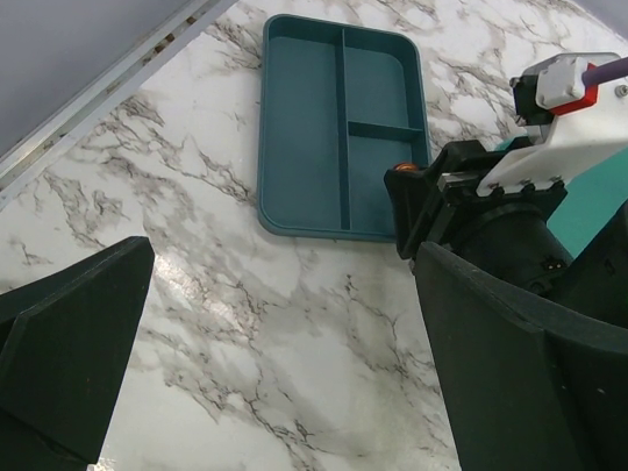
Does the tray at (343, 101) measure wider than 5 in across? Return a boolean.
True
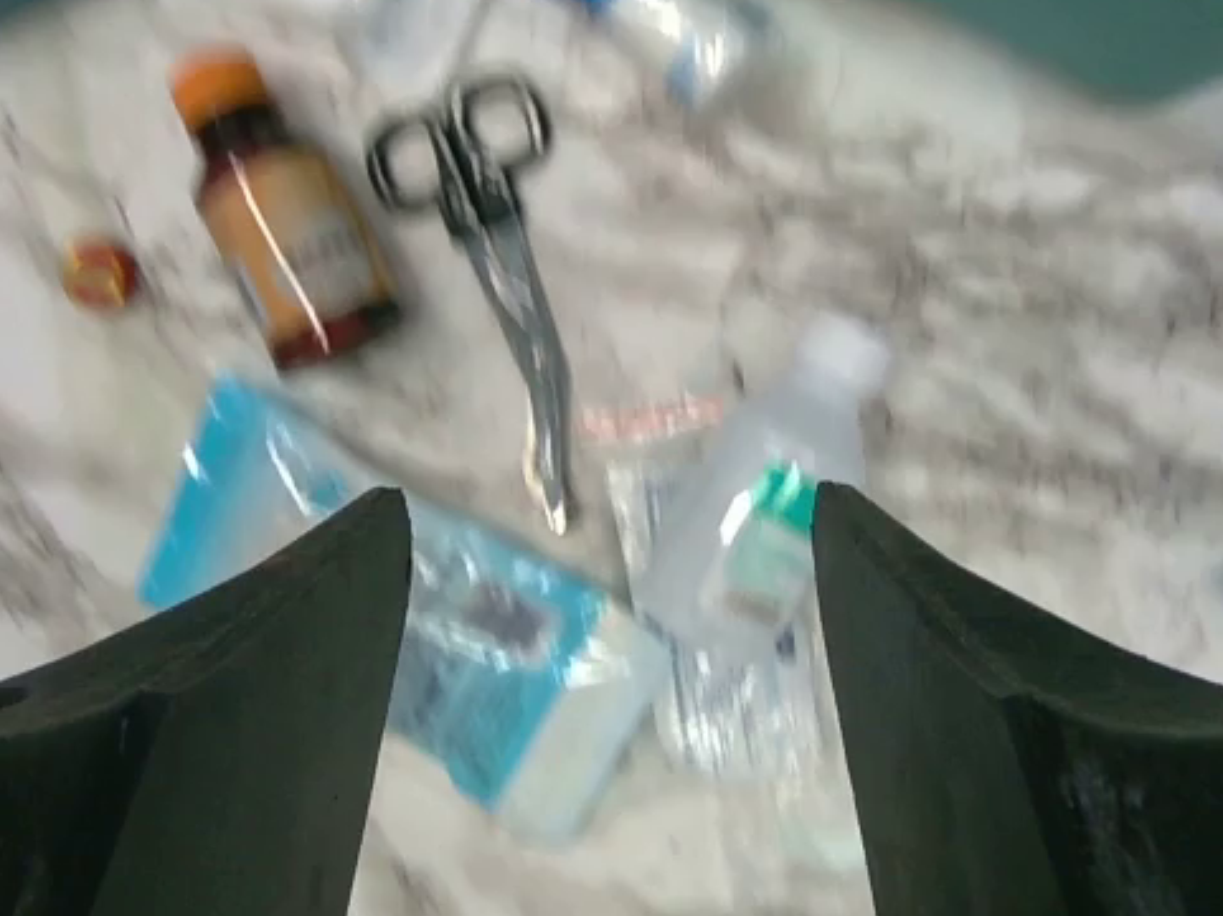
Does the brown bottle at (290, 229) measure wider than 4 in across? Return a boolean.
False
